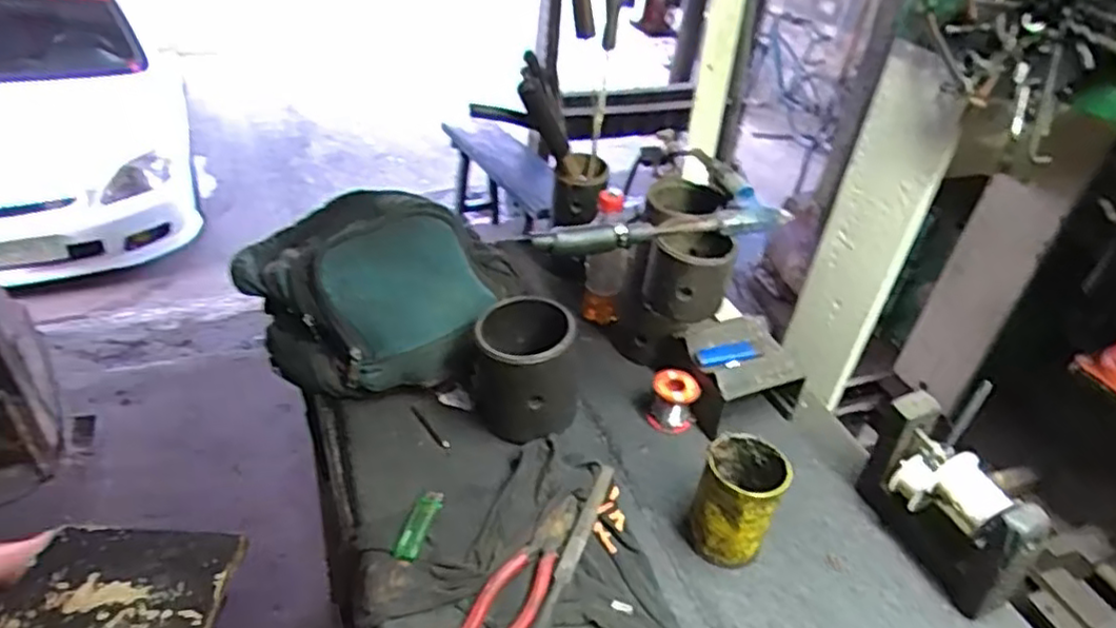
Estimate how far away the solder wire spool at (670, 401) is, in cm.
83.3
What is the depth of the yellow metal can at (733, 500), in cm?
68.9
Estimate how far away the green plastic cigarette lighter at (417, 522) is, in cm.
70.7
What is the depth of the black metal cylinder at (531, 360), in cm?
80.1
